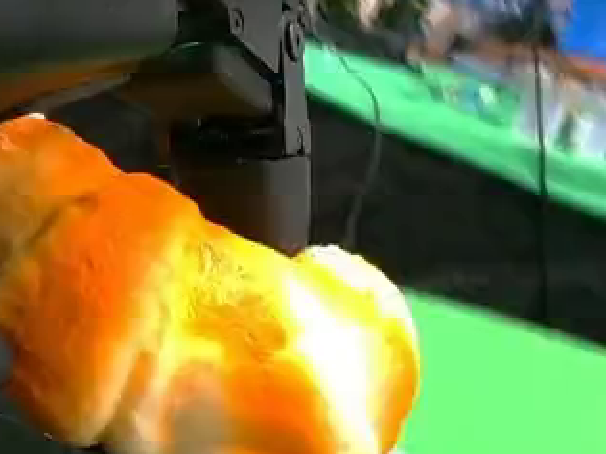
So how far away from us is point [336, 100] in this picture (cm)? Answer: 85.3
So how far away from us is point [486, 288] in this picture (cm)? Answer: 88.8
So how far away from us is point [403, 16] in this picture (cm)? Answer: 159.6
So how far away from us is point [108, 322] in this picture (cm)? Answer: 9.9
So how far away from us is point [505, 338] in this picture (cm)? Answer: 50.5
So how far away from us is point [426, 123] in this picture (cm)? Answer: 85.7
